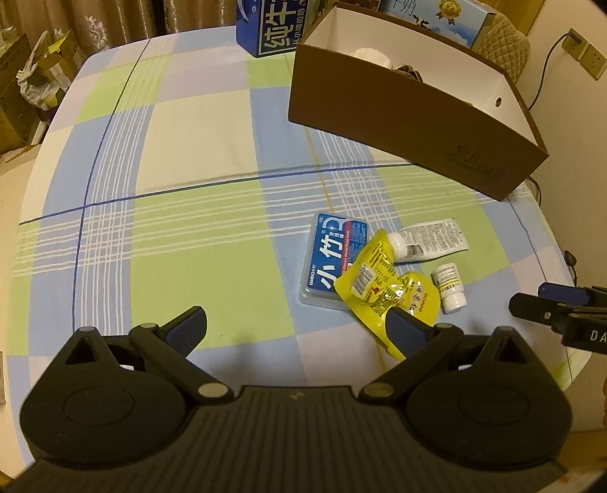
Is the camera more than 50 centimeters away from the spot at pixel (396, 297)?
nope
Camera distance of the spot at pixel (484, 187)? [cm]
33.4 centimeters
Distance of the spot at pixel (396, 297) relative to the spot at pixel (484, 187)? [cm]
24.7 centimeters
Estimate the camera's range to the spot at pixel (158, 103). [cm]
35.1 centimeters
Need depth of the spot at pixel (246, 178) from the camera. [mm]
307 millimeters
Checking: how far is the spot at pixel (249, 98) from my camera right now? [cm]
37.0 centimeters
